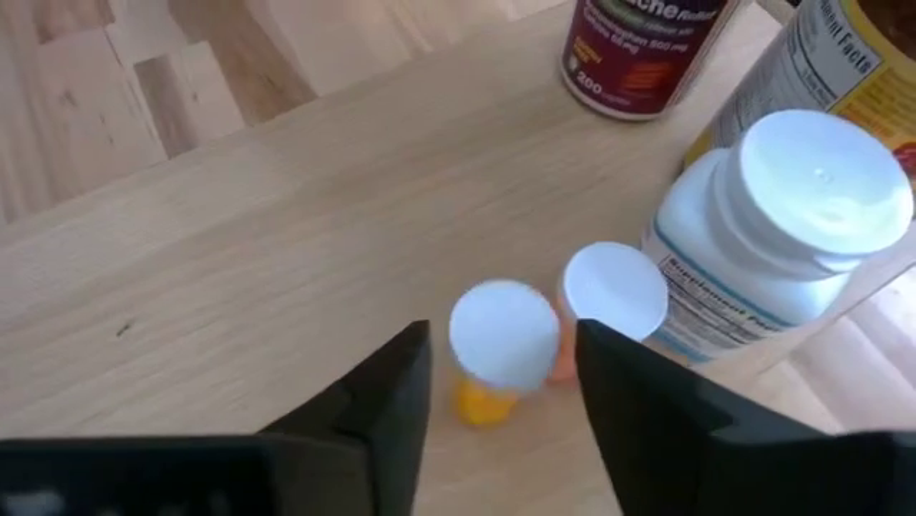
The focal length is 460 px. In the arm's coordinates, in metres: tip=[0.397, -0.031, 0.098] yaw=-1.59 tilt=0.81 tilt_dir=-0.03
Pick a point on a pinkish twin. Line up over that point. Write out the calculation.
Pinkish twin: pixel (608, 300)
Where the gripper would land: (496, 382)
Gap right in the image ~ 0.024 m
Gap up in the image ~ 0.009 m
Image right, in the arm's axes = (cos(yaw), sin(yaw)) = (cos(-1.59), sin(-1.59)) = (-0.019, -1.000)
Image up, in the arm's axes = (-sin(yaw), cos(yaw)) = (1.000, -0.019)
Move = gap right * image right + gap up * image up = 0.024 * (-0.019, -1.000) + 0.009 * (1.000, -0.019) = (0.009, -0.024) m
Target = tip + move = (0.397, -0.031) + (0.009, -0.024) = (0.406, -0.055) m
Distance to move = sqrt(0.009**2 + (-0.024)**2) = 0.026 m
Lined up before the move (within 0.02 m)? 0.026 >= 0.02, so no
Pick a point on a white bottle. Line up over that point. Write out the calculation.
White bottle: pixel (773, 231)
Where the gripper would land: (496, 382)
Gap right in the image ~ 0.056 m
Gap up in the image ~ 0.019 m
Image right, in the arm's axes = (cos(yaw), sin(yaw)) = (cos(-1.59), sin(-1.59)) = (-0.019, -1.000)
Image up, in the arm's axes = (-sin(yaw), cos(yaw)) = (1.000, -0.019)
Move = gap right * image right + gap up * image up = 0.056 * (-0.019, -1.000) + 0.019 * (1.000, -0.019) = (0.018, -0.056) m
Target = tip + move = (0.397, -0.031) + (0.018, -0.056) = (0.415, -0.087) m
Distance to move = sqrt(0.018**2 + (-0.056)**2) = 0.059 m
Lined up before the move (within 0.02 m)? 0.059 >= 0.02, so no
